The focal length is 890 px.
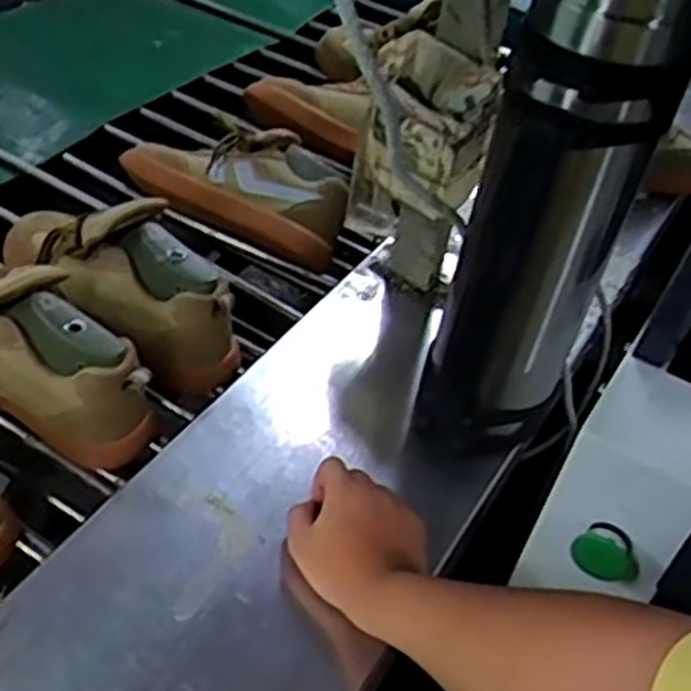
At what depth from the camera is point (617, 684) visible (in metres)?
0.417

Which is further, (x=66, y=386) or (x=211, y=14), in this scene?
(x=211, y=14)

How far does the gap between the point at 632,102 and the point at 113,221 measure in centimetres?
42.9

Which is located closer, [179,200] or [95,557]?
[95,557]

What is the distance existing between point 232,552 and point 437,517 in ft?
0.628

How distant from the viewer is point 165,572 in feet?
2.104

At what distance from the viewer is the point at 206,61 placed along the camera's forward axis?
1.347 meters

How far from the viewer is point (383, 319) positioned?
0.902m

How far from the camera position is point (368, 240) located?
102.0cm

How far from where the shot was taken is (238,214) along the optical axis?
3.173 ft

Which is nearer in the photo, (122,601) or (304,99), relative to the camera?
(122,601)

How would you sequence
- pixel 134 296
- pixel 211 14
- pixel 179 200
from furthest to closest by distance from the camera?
pixel 211 14, pixel 179 200, pixel 134 296

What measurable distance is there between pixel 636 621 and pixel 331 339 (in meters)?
0.577

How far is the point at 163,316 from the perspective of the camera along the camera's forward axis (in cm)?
78.2

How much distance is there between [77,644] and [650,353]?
46.3cm

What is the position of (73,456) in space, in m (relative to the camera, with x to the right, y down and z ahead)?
(-0.227, 0.093, 0.734)

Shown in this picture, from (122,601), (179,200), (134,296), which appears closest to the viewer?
(122,601)

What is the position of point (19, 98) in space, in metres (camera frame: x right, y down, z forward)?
(-0.461, -0.349, 1.247)

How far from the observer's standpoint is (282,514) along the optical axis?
0.681 metres

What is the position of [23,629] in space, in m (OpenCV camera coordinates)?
(-0.218, 0.192, 0.590)

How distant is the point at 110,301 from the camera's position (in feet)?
2.674

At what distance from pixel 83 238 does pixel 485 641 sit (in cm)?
50.5

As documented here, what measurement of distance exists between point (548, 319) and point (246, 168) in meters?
0.428
